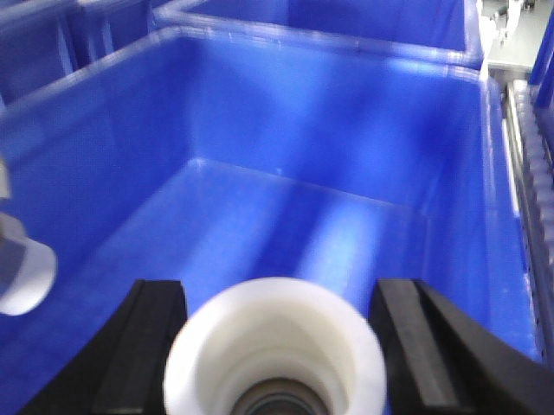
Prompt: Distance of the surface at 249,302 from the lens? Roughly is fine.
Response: Roughly 0.11 m.

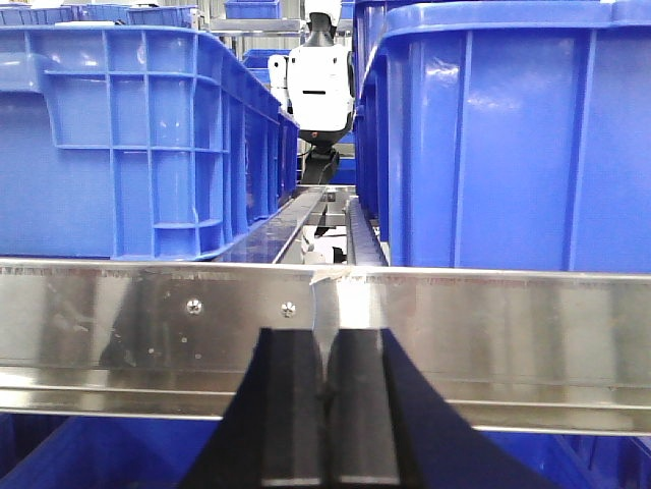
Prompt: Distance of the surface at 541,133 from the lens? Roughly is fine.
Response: Roughly 0.29 m.

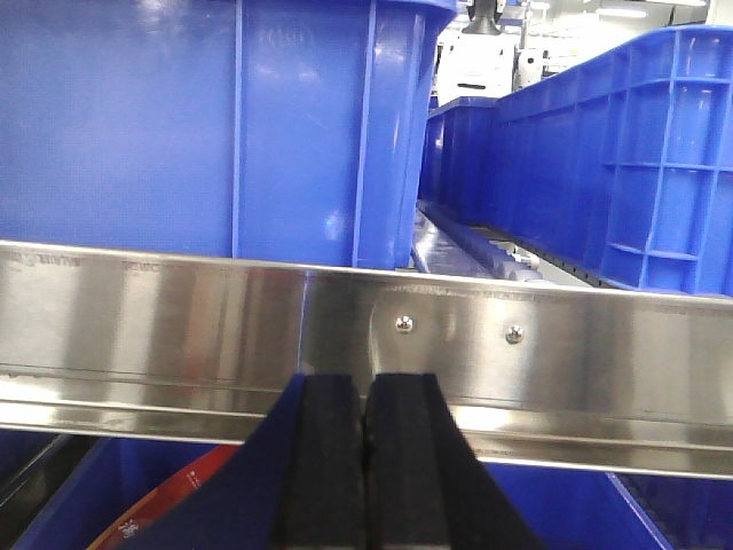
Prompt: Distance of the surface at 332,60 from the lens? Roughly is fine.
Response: Roughly 0.29 m.

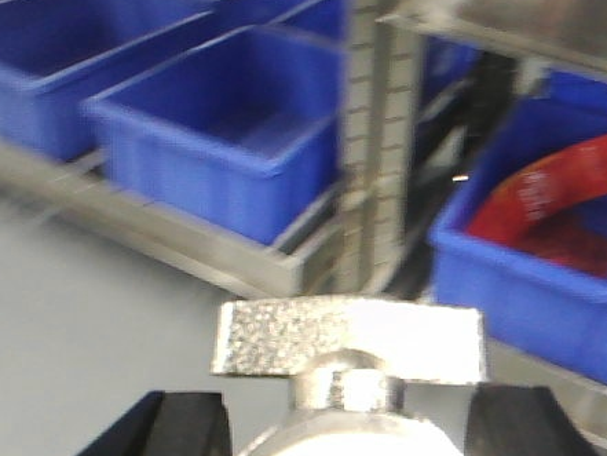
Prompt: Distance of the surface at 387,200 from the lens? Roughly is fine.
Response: Roughly 1.06 m.

